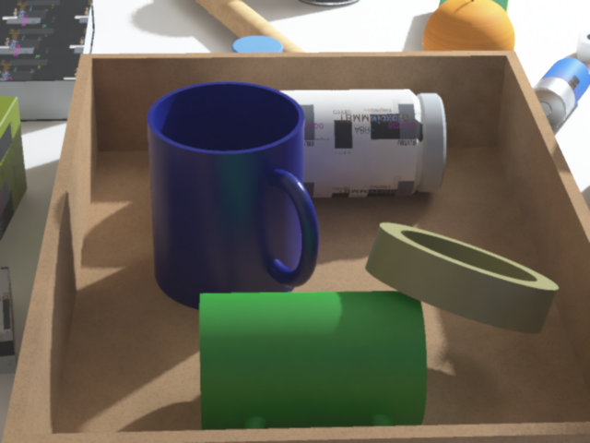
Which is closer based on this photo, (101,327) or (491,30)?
(101,327)

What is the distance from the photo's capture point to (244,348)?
644 millimetres

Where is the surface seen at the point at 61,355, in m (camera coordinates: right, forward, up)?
(-0.126, 0.713, -0.072)

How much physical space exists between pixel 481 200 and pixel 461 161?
53 mm

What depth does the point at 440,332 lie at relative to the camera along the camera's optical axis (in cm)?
76.0

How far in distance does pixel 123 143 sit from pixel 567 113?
1.063ft

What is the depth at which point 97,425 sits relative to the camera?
27.04 inches

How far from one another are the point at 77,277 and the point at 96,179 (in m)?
0.122

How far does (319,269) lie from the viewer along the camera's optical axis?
2.666ft

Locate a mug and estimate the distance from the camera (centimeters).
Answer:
(230,194), 73.1 centimeters

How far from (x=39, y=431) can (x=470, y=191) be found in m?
0.381

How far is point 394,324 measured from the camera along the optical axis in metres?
0.652

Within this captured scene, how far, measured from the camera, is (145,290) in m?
0.791

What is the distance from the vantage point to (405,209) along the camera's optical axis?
34.44 inches

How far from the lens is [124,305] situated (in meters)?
0.777

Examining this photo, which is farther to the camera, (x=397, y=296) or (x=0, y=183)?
(x=0, y=183)

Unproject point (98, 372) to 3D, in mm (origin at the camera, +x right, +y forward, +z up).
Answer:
(-108, 724, -82)

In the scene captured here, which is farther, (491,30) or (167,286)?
(491,30)
